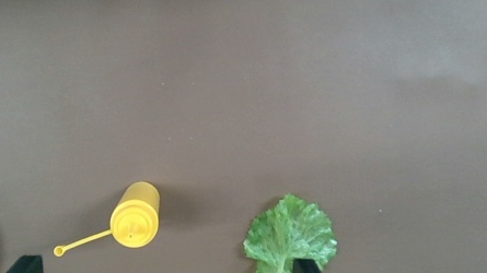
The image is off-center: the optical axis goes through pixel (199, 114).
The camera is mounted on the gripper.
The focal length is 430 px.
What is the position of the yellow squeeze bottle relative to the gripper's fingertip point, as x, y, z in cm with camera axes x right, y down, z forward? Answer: [-5.2, 4.0, 24.8]
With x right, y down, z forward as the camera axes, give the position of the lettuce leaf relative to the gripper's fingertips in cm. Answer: [13.3, 9.3, 39.4]
